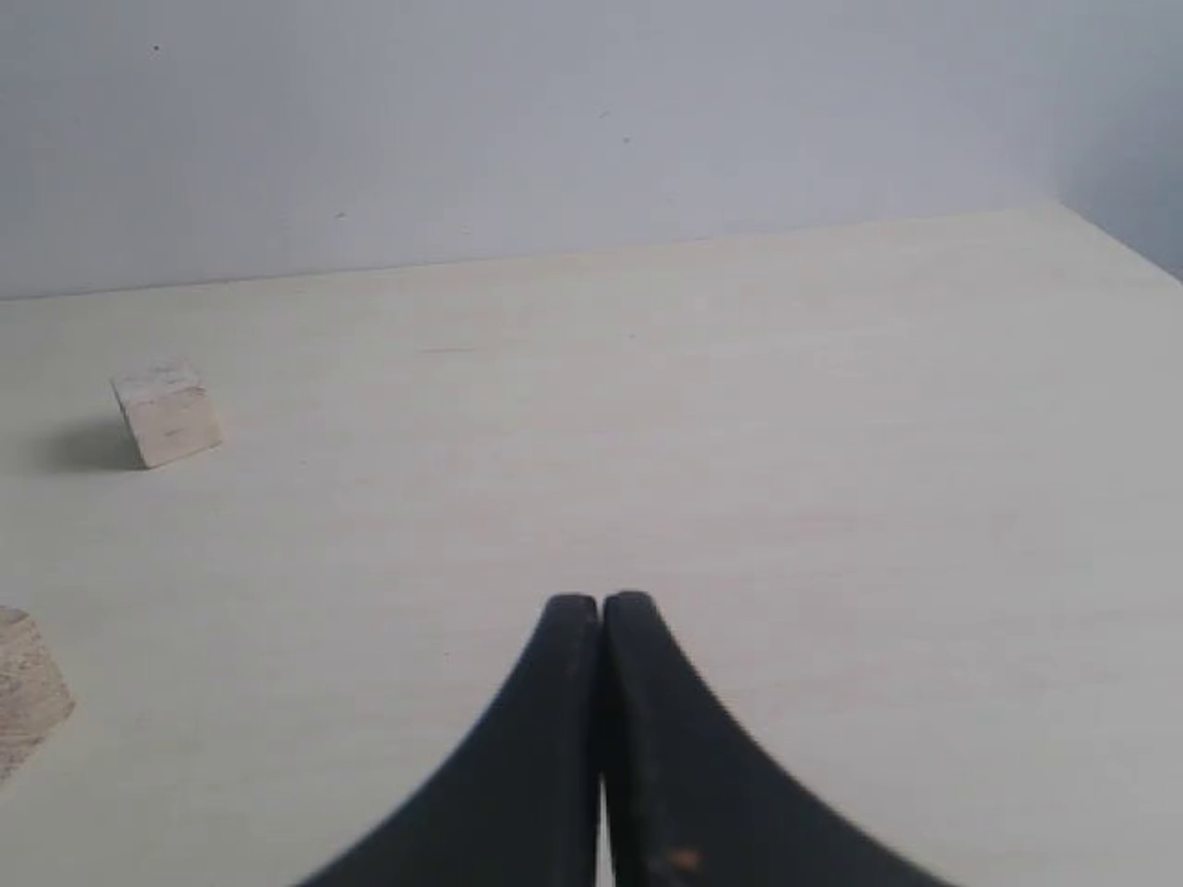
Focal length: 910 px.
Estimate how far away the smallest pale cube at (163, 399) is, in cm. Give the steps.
True span ≈ 4.8 cm
Edges: (153, 369), (182, 454)
Apparent span = √((182 - 153)² + (454 - 369)²) = 90 px
Distance from the camera = focal length · true span / apparent span = 910 · 4.8 / 90 = 48.5 cm
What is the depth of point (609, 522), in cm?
42.6
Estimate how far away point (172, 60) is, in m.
0.599
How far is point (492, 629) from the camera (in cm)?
37.2
